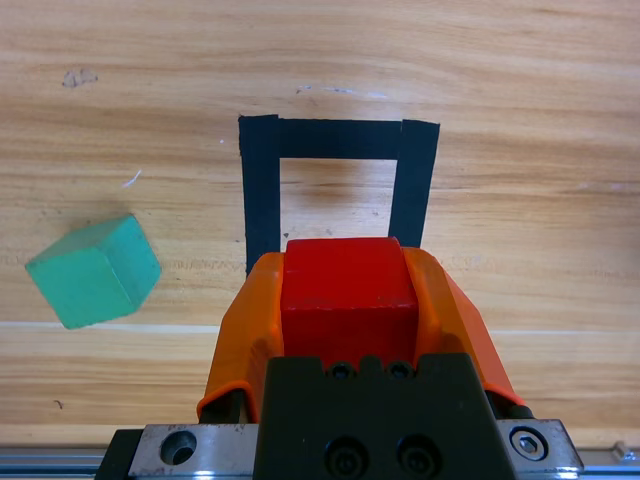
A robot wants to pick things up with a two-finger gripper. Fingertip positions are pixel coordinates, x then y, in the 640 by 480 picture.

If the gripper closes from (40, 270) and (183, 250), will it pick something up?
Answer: Yes

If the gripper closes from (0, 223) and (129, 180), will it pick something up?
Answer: No

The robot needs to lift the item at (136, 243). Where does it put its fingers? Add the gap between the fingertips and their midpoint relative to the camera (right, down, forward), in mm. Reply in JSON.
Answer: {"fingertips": [[50, 192], [127, 328]], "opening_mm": 89, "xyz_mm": [-127, 13, 219]}

